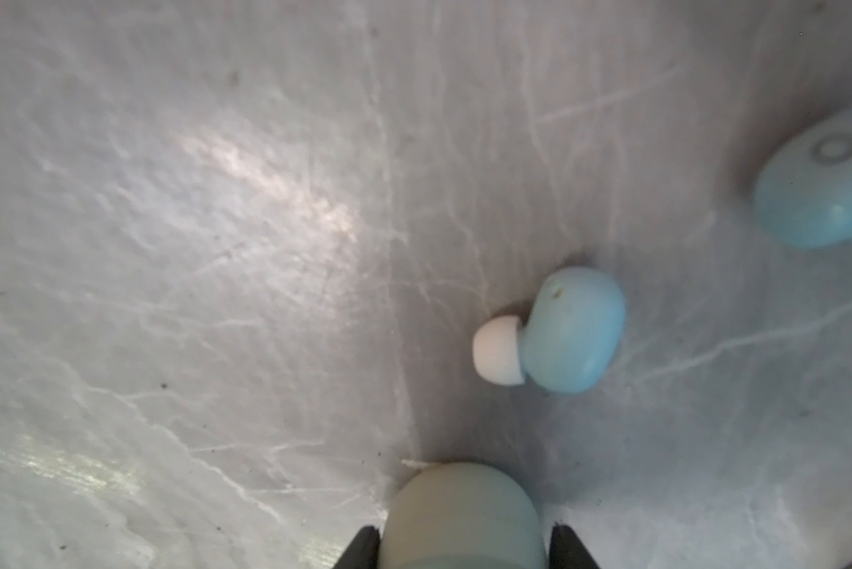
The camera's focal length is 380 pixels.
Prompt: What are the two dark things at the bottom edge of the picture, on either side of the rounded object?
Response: Gripper fingers

Prompt: What translation, sideways and vertical only, points the jaws at the blue earbuds near (558,330)? Tell me briefly.
Response: Slide 1.6cm right and 6.0cm up.

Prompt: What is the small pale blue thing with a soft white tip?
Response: It is a wireless earbud.

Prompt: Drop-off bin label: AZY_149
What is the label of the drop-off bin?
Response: AZY_149

Prompt: If I'm looking through this camera, how far away is the blue earbuds near (558,330)? Tell me briefly.
Response: Roughly 6.1cm from the viewpoint.

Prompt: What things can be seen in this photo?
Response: Two light blue earbuds, a rounded pale greenish object and the tips of two black gripper fingers on a grey marbled surface.

